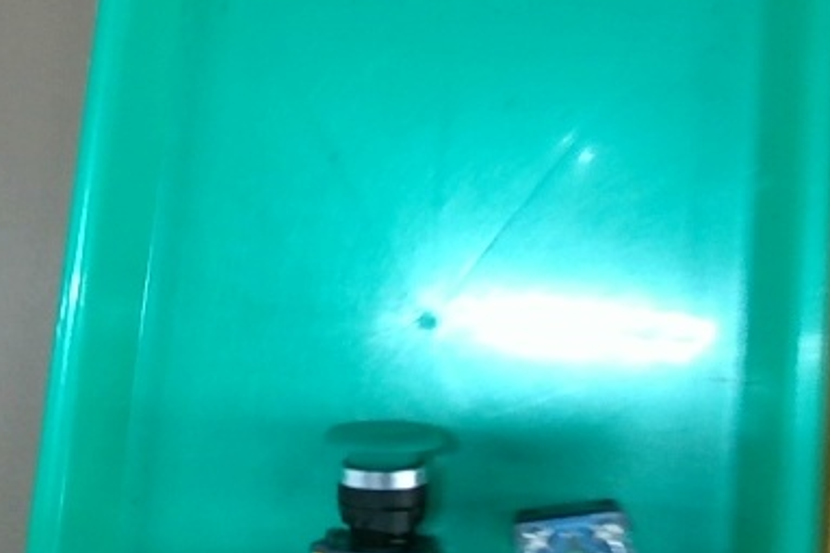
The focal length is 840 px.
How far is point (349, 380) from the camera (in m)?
0.293
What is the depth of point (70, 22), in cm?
32.5
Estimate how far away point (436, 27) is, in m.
0.303
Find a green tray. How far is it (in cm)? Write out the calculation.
Location: (460, 129)
Edges: (61, 305), (828, 333)
Apparent size = √((828 − 61)² + (333 − 305)²) = 768 px
Real size ≈ 24.8 cm
Distance from the camera = focal length × real size ÷ apparent size = 840 × 24.8 ÷ 768 = 27.1 cm
